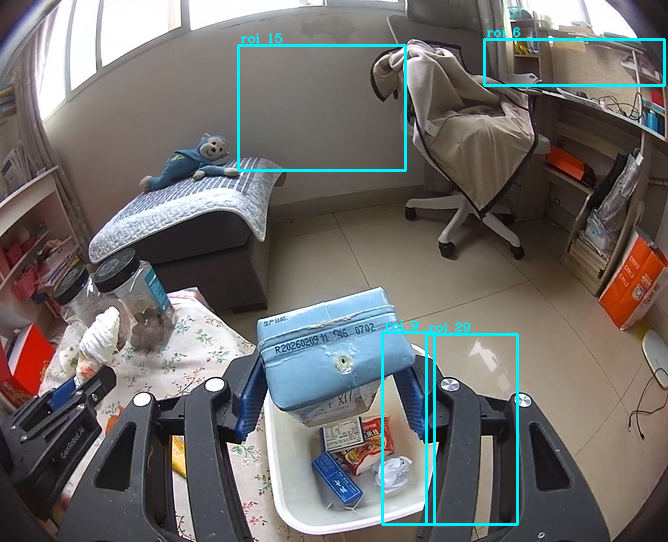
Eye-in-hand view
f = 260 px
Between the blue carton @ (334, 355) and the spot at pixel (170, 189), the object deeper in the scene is the spot at pixel (170, 189).
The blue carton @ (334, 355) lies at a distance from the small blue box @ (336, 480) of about 41.9 centimetres.
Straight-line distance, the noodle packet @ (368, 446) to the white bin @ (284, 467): 21.5 centimetres.
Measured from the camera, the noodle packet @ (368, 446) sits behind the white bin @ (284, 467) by 15.5 centimetres.
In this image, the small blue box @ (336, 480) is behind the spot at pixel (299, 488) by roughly 7.8 centimetres.
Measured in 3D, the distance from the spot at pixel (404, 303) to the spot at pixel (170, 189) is 85.3 centimetres.
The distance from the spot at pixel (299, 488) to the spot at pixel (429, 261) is 82.9 centimetres.
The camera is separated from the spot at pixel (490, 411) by 6.4 centimetres.
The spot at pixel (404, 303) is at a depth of 76.4 centimetres.
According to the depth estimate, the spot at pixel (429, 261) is 90.6 centimetres from the camera.
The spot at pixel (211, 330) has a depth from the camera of 41.1 centimetres.
